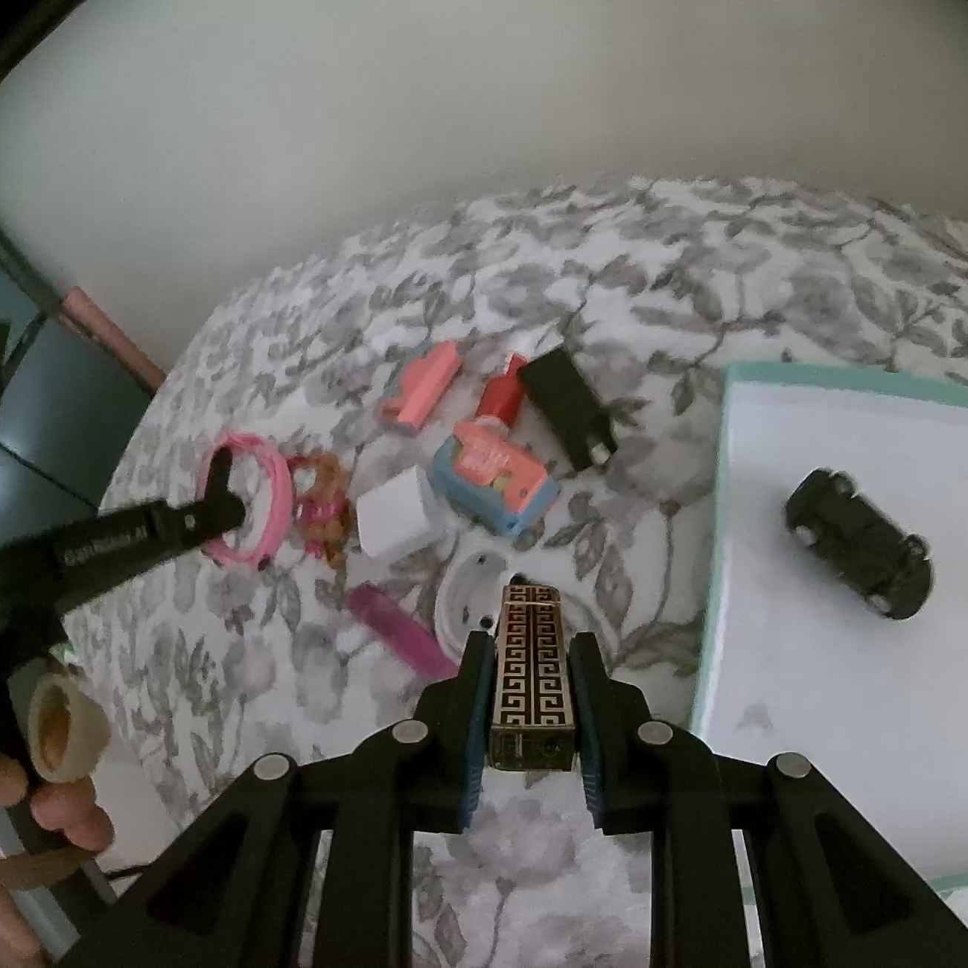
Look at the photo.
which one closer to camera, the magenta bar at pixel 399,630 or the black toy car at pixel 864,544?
black toy car
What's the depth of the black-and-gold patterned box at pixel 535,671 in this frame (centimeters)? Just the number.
10.3
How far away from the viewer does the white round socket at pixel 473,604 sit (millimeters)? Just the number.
225
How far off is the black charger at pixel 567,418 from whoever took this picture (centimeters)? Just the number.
20.8
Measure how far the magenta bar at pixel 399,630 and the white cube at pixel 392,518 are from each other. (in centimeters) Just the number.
5.8
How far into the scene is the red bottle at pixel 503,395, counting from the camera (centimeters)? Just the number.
25.3
